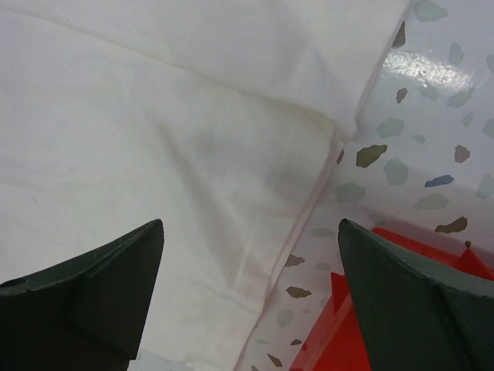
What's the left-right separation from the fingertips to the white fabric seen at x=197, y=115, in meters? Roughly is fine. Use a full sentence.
Laterally, the white fabric seen at x=197, y=115 lies away from the gripper tips by 0.04 meters left.
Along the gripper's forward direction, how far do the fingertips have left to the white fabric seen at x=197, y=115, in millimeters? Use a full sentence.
To be level with the white fabric seen at x=197, y=115, the gripper must still advance 85 millimeters.
